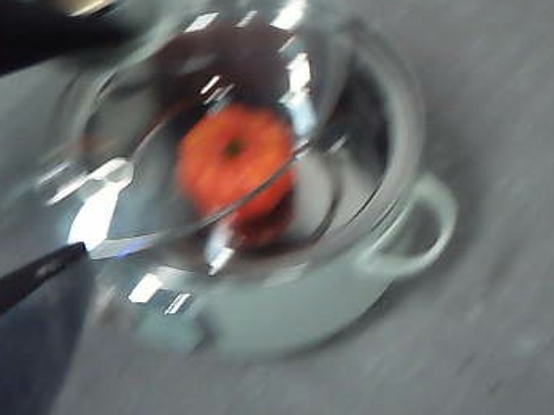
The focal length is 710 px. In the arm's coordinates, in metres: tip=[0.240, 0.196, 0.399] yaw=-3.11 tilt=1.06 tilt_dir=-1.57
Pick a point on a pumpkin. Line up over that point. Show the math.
Pumpkin: at (235, 159)
Where the gripper would land: below the picture
Error right in the picture ≈ -0.058 m
Error up in the picture ≈ 0.219 m
Picture right, in the arm's axes = (cos(yaw), sin(yaw)) = (cos(-3.11), sin(-3.11)) = (-1.000, -0.032)
Picture up, in the arm's axes = (-sin(yaw), cos(yaw)) = (0.032, -1.000)
Move = error right × picture right + error up × picture up = -0.058 × (-1.000, -0.032) + 0.219 × (0.032, -1.000) = (0.065, -0.217) m
Goal = tip + move = (0.240, 0.196) + (0.065, -0.217) = (0.305, -0.021) m
Distance to move = √(0.065² + (-0.217)²) = 0.227 m
Already lined up (within 0.02 m)? 0.227 ≥ 0.02, so no
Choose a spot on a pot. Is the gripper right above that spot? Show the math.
Pot: at (286, 299)
Where the gripper would land: below the picture
Error right in the picture ≈ -0.018 m
Error up in the picture ≈ 0.120 m
Picture right, in the arm's axes = (cos(yaw), sin(yaw)) = (cos(-3.11), sin(-3.11)) = (-1.000, -0.032)
Picture up, in the arm's axes = (-sin(yaw), cos(yaw)) = (0.032, -1.000)
Move = error right × picture right + error up × picture up = -0.018 × (-1.000, -0.032) + 0.120 × (0.032, -1.000) = (0.022, -0.119) m
Goal = tip + move = (0.240, 0.196) + (0.022, -0.119) = (0.262, 0.077) m
Distance to move = √(0.022² + (-0.119)²) = 0.121 m
Lined up (within 0.02 m)? 0.121 ≥ 0.02, so no
